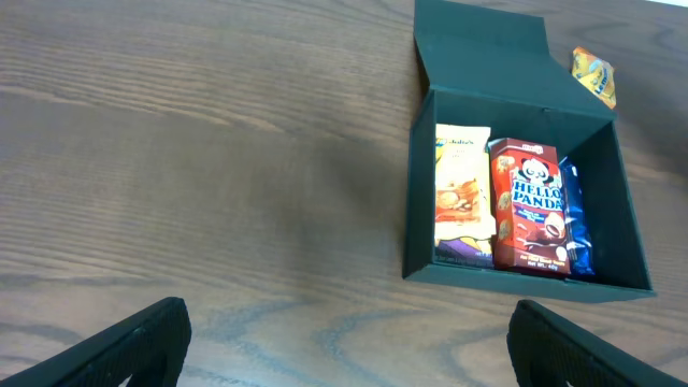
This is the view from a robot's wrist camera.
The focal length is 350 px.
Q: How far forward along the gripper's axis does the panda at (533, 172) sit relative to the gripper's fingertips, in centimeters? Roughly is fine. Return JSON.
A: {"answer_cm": 26}
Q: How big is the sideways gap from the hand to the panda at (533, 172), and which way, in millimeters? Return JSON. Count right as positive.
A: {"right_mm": 194}
